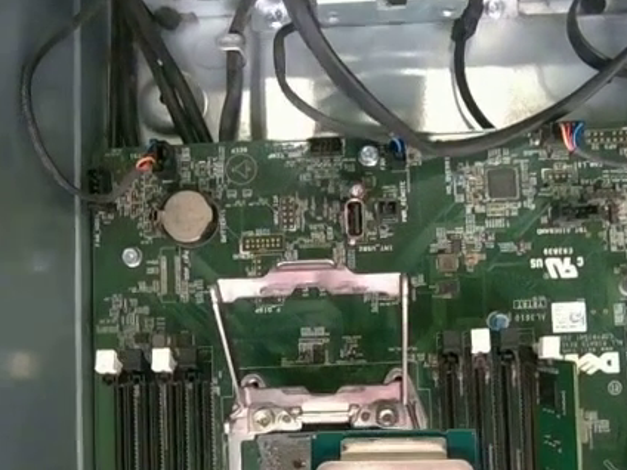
Q: Guess how far the cover @ column 315, row 284 is from the lens.
A: Approx. 23 cm.
Q: Check whether the distance from the camera to the spot at column 207, row 243 exceeds 14 cm. True or false?
A: True.
Q: I want to know how far the cover @ column 315, row 284 is from the spot at column 360, row 374.
A: Approx. 4 cm.
Q: what's the real distance the spot at column 499, row 219 to the spot at column 207, row 243
A: Approx. 11 cm.
Q: Quick one: depth of the spot at column 170, row 302?
A: Approx. 23 cm.
Q: What's the camera's distance to the spot at column 623, row 266?
A: Approx. 22 cm.
Q: Give me the range from the camera to the spot at column 114, row 337.
A: Approx. 23 cm.
Q: Camera distance of the spot at column 499, row 219?
A: Approx. 22 cm.
